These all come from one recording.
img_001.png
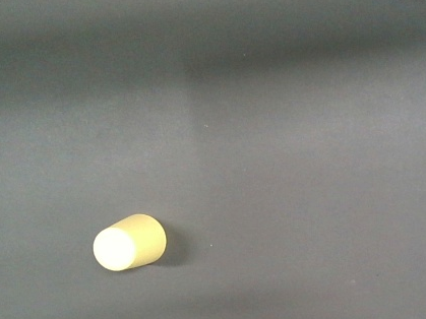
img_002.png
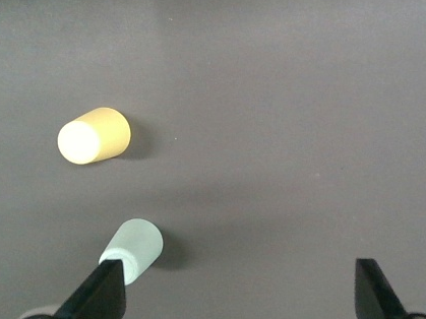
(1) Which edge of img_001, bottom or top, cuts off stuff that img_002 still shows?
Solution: Bottom.
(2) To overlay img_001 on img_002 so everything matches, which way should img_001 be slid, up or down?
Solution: Up.
